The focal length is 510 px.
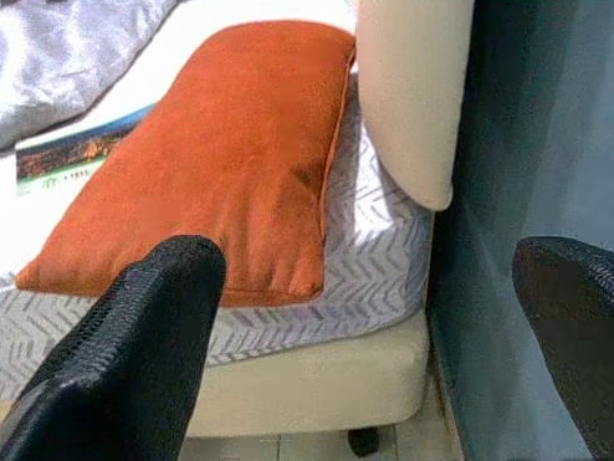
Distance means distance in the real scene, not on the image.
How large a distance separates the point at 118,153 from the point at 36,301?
19.5cm

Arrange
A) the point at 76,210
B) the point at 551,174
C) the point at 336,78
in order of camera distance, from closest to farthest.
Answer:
1. the point at 551,174
2. the point at 76,210
3. the point at 336,78

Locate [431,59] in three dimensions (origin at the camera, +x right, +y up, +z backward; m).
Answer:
(0.092, 0.126, -0.364)

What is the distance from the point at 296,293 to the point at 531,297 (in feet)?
0.958

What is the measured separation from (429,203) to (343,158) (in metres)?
0.159

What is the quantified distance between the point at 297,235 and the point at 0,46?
0.903 metres

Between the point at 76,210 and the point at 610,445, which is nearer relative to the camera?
the point at 610,445

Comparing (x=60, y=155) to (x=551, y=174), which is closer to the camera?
(x=551, y=174)

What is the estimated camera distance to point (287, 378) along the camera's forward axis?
0.639m

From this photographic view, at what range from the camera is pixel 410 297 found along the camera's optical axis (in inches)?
23.65

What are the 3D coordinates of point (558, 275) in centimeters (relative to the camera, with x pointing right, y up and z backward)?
(4.4, -0.8, -8.7)

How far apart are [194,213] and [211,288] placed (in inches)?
12.80

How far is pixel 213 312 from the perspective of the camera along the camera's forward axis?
10.3 centimetres

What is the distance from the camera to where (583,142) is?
30.4 cm

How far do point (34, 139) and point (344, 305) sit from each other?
0.487 meters

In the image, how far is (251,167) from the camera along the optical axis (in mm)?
415

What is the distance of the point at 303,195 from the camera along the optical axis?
1.350 feet

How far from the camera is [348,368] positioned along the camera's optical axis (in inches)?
24.88

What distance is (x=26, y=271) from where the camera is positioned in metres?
0.421

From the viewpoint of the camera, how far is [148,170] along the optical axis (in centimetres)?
46.1

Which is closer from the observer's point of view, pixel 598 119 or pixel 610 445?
pixel 610 445

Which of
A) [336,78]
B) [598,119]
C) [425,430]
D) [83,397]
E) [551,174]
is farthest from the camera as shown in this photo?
[425,430]

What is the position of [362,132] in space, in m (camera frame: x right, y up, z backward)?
(0.069, 0.121, -0.619)
